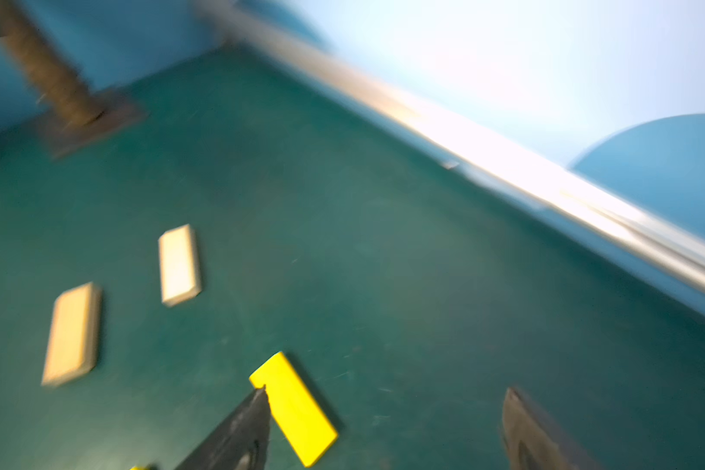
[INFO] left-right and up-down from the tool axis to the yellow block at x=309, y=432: left by 6.3 cm, then down by 16.6 cm
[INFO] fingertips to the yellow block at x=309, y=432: 20.6 cm
